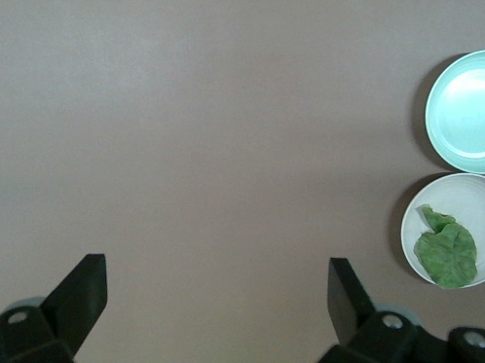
Query: For the green leaf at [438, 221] to come late in a sideways sweep across the picture, which side should the sweep start on, left or right? Format: JSON
Result: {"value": "left"}
Query: If the hand sits mid-frame, which side of it, right or left, has less room to spare because of the wrinkly green lettuce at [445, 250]? Format: JSON
Result: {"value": "right"}
Query: For the quickest grab of the wrinkly green lettuce, should the gripper parked at the left or right edge of the picture be used? Format: JSON
Result: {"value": "right"}
